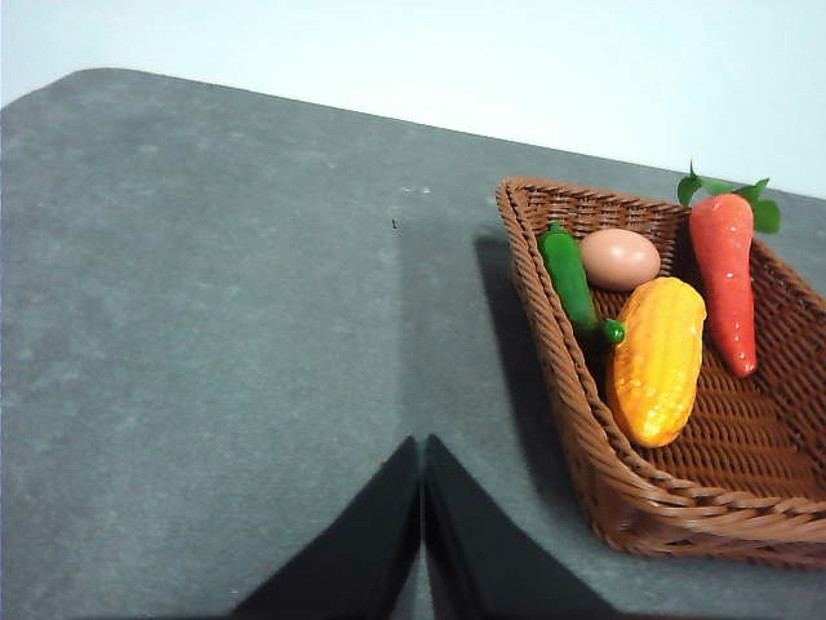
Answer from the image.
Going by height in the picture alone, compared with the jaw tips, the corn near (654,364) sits higher.
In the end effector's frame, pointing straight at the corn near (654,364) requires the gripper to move down.
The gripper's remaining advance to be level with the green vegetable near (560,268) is 26.6 centimeters.
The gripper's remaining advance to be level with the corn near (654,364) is 15.3 centimeters.
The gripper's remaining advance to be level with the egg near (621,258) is 29.4 centimeters.
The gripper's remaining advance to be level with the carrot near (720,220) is 30.7 centimeters.
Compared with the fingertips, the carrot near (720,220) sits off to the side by 20.9 centimeters right.
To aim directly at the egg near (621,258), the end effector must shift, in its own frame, down.
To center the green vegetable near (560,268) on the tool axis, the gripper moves 9.0 centimeters right and 3.8 centimeters down.
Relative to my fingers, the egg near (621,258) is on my right.
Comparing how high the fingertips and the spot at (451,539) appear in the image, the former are higher.
